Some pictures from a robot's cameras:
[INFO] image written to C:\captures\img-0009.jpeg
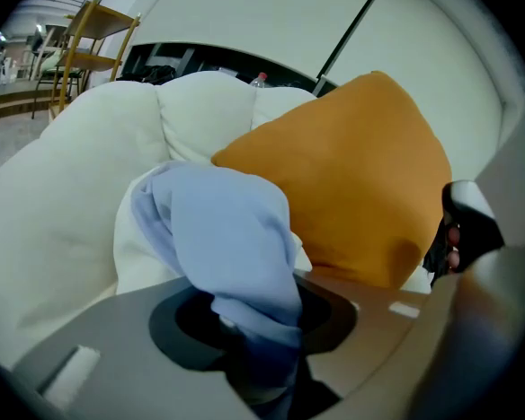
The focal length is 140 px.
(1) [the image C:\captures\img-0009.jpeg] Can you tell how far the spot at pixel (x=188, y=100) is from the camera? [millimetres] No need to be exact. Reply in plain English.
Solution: Somewhere near 210 mm.
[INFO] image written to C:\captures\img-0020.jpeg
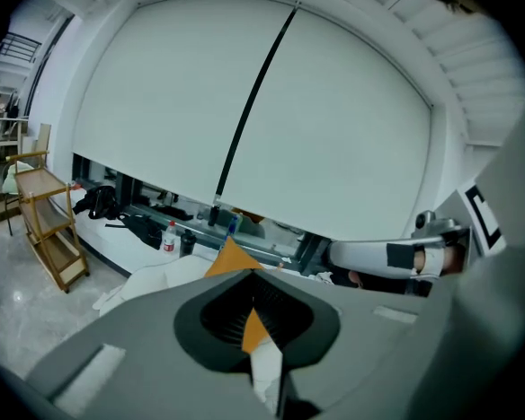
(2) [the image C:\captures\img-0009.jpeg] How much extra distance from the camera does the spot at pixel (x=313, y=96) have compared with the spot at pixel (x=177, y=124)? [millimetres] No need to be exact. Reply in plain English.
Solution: 113 mm, approximately.
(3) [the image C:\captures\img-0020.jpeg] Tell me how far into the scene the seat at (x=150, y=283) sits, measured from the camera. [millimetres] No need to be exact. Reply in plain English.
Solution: About 474 mm.
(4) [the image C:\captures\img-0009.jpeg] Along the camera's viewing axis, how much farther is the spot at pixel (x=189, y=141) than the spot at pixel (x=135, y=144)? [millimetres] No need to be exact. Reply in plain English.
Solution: by 66 mm
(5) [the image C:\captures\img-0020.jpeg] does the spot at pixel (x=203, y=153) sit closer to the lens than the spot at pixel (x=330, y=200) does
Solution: yes
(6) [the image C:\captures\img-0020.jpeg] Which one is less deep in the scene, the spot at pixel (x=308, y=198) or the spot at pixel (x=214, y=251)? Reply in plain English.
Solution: Looks like the spot at pixel (x=308, y=198).
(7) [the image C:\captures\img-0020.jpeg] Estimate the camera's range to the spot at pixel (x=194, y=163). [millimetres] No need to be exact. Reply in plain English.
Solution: The spot at pixel (x=194, y=163) sits about 728 mm away.
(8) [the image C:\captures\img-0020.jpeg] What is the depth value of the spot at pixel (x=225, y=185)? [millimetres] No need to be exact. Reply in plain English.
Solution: Close to 781 mm.
